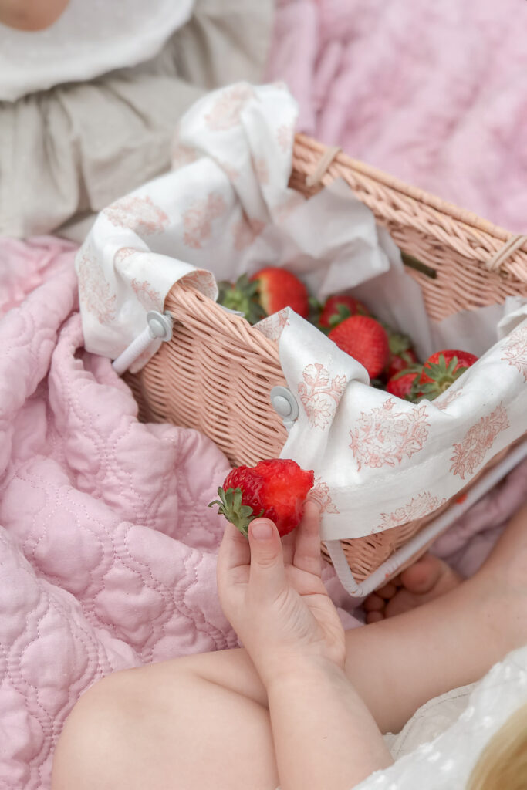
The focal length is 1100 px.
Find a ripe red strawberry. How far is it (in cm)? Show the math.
Location: (265, 494)
Edge pixels: (209, 504), (313, 484)
Span in pixels = sqrt((313 - 209)^2 + (504 - 484)^2) = 106 px
Real span: about 5.8 cm
Depth = focal length * real span / span in pixels = 1100 * 5.8 / 106 = 60.2 cm
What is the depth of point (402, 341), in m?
0.856
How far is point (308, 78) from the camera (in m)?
0.892
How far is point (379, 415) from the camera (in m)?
0.613
